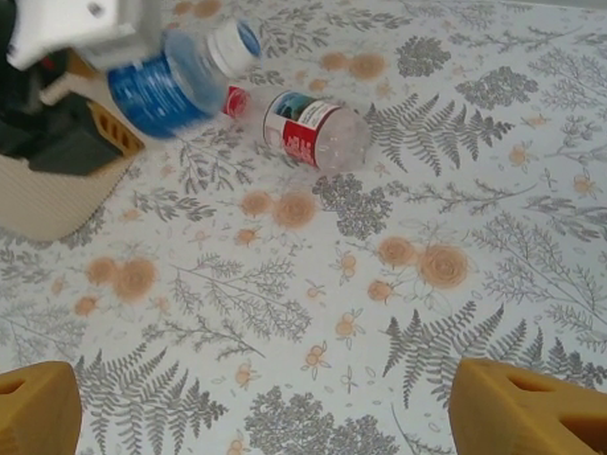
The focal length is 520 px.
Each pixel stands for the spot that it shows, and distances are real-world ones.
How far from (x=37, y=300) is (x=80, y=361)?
0.092m

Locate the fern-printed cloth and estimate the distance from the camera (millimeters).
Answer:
(274,318), 463 millimeters

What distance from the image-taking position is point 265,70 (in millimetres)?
613

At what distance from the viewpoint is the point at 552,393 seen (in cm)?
8.1

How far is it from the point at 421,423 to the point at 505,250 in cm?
15.8

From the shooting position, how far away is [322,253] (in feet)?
1.587

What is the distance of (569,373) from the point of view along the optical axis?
39.8cm

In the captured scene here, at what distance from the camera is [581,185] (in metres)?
0.465

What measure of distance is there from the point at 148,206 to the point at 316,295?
214 mm

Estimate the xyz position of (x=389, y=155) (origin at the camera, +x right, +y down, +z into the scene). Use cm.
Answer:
(8.4, -7.2, 52.0)

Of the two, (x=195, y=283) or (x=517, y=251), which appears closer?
(x=517, y=251)

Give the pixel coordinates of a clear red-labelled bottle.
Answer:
(307, 130)

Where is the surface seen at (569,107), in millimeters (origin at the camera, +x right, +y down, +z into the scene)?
(250, -113, 503)

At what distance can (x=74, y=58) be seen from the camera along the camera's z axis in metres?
0.325

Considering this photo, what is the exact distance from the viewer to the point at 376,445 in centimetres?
40.0

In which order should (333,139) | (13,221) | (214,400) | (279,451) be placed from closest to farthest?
(279,451)
(214,400)
(333,139)
(13,221)

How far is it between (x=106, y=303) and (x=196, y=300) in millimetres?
96

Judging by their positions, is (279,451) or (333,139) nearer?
(279,451)

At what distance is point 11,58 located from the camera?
258 millimetres
